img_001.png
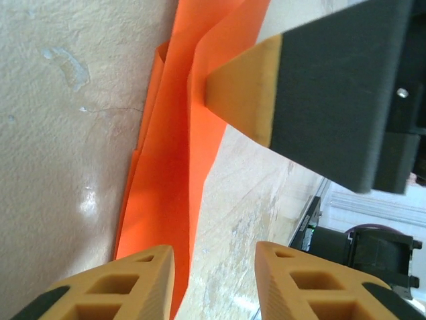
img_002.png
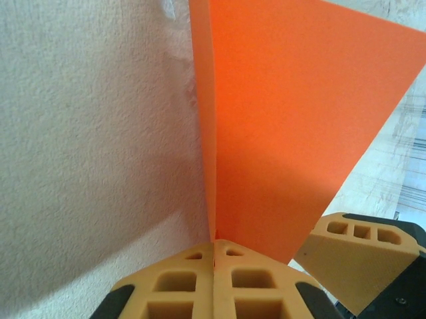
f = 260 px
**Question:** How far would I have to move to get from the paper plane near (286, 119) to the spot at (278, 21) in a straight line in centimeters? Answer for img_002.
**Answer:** About 3.9 centimetres.

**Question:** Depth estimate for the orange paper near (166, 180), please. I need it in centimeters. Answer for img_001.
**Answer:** About 12.0 centimetres.

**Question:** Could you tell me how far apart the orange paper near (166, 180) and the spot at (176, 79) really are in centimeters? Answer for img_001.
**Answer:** About 4.6 centimetres.

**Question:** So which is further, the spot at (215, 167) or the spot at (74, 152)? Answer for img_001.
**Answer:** The spot at (215, 167).

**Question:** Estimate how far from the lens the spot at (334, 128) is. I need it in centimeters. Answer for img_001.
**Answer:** About 8.0 centimetres.

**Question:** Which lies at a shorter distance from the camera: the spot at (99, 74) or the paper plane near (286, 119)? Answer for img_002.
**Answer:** The spot at (99, 74).

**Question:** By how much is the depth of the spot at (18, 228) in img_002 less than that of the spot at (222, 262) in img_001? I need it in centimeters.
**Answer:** 12.3 centimetres.

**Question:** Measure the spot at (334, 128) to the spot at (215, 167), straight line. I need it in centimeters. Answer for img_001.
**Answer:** About 9.3 centimetres.

